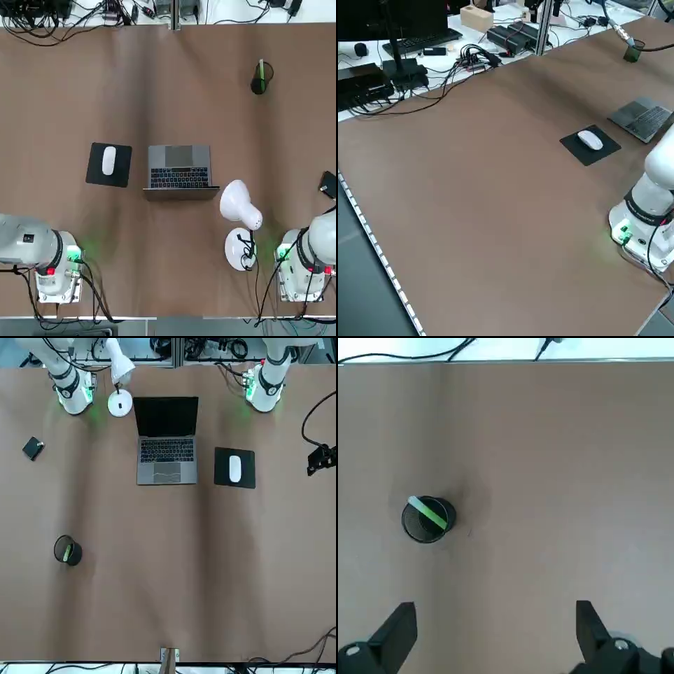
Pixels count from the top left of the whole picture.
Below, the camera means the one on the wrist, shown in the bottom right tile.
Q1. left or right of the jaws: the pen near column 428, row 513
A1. left

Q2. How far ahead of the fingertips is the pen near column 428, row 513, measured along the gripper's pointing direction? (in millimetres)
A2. 374

